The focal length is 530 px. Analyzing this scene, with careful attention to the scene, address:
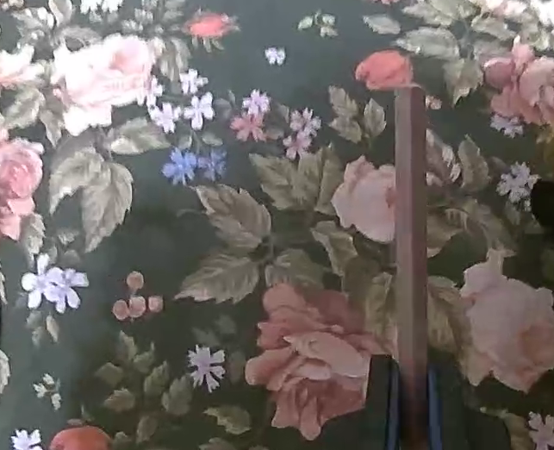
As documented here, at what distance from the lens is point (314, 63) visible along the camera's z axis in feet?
0.78

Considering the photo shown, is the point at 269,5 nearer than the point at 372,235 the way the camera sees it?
No

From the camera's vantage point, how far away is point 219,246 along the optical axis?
197mm

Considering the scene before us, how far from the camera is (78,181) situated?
0.690 ft

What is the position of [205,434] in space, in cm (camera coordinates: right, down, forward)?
(-2.7, 6.8, 16.6)

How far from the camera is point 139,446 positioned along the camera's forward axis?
16.4 centimetres

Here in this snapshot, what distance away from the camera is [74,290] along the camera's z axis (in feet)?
0.62

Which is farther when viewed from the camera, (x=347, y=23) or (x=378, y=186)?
(x=347, y=23)

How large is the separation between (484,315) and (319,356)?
2.45 inches

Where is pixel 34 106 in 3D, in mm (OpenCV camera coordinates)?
(-118, -54, 229)

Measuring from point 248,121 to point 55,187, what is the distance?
0.09 metres

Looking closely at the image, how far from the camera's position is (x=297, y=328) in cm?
18.2

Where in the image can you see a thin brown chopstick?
(411, 243)

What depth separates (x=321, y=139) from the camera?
21.8 centimetres

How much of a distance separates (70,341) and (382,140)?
0.15 m

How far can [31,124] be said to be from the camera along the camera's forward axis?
22.4 centimetres

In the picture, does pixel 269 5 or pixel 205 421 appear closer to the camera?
pixel 205 421

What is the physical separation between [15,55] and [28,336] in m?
0.15
